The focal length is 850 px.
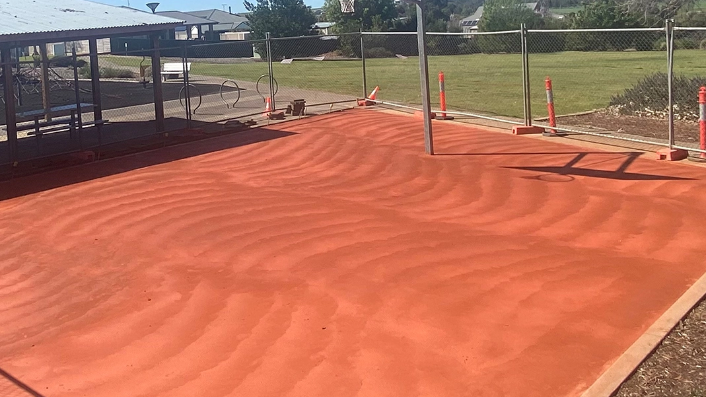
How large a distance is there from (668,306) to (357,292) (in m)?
3.10

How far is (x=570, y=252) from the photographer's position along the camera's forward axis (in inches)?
411

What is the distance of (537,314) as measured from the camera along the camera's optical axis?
8.41m

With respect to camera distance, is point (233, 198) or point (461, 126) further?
point (461, 126)

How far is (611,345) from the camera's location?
25.0 feet

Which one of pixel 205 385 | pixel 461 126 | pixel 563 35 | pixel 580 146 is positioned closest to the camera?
pixel 205 385

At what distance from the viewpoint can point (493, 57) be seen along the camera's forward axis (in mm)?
46718

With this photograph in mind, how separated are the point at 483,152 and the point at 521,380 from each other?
33.5ft

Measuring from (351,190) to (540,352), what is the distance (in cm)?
701

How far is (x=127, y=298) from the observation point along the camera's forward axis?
9.34m

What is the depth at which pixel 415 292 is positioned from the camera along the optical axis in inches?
359

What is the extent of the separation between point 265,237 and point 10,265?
3.29 metres

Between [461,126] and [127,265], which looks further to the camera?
[461,126]

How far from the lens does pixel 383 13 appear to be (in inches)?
2066

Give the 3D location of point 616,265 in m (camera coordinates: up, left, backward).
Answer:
(-0.76, -2.99, -9.85)

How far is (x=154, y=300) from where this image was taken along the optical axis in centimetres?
920

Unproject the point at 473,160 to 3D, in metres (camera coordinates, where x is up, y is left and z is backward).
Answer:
(0.73, -2.27, -16.24)

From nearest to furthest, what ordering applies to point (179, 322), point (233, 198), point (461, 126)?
point (179, 322), point (233, 198), point (461, 126)

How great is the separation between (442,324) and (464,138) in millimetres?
10763

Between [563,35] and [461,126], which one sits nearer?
[461,126]

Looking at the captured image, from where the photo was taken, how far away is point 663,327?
7.72 meters

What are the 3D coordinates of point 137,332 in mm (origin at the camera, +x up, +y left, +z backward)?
(-1318, 2118, -8338)

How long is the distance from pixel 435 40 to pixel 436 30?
911 centimetres
